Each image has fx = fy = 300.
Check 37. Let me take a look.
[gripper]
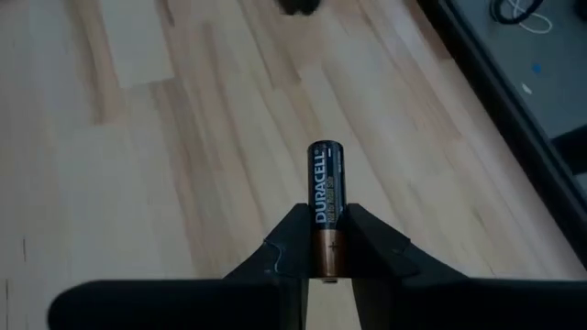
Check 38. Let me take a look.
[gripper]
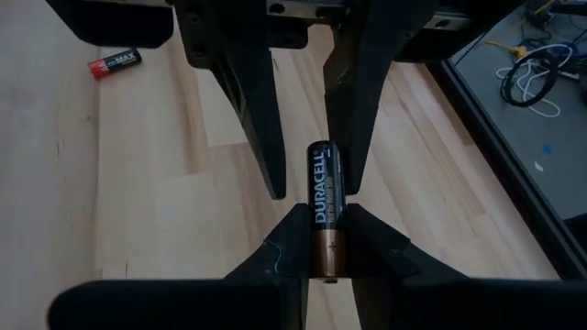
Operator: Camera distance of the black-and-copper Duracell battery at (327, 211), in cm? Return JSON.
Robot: {"estimate_cm": 9.9}
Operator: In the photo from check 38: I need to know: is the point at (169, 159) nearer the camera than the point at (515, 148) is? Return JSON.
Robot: {"estimate": true}
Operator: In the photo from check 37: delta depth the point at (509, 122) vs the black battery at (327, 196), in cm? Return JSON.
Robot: {"estimate_cm": 15.6}
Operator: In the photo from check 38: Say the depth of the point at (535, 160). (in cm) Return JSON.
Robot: {"estimate_cm": 152.0}
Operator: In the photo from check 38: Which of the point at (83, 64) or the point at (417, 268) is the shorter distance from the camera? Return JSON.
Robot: {"estimate": "point at (417, 268)"}
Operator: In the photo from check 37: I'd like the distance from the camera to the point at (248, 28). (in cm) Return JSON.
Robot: {"estimate_cm": 26.1}
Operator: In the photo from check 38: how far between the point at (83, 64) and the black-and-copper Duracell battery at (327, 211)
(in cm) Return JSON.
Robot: {"estimate_cm": 32.8}
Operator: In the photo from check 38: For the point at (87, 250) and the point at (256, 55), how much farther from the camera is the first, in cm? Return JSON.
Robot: {"estimate_cm": 11.8}
